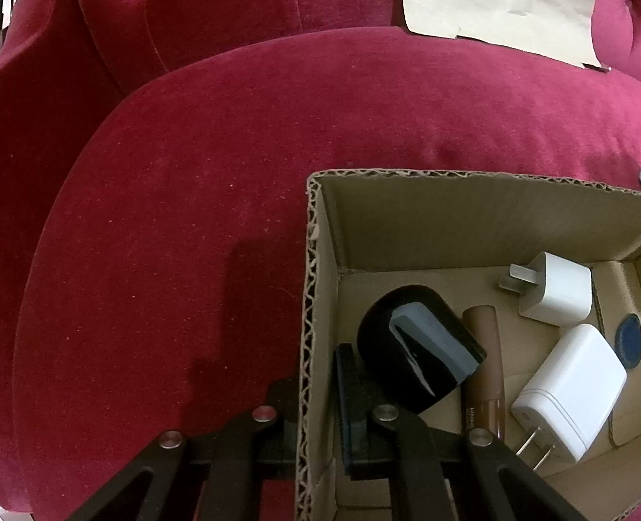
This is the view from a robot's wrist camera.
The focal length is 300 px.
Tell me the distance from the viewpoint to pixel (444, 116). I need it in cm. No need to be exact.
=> I'd say 19 centimeters.
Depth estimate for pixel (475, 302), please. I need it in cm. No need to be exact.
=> Pixel (475, 302) sits about 13 centimeters away.
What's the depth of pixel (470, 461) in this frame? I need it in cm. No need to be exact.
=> About 6 centimeters from the camera.
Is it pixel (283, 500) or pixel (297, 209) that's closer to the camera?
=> Closer: pixel (283, 500)
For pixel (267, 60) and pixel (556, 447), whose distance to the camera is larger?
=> I'd go with pixel (267, 60).
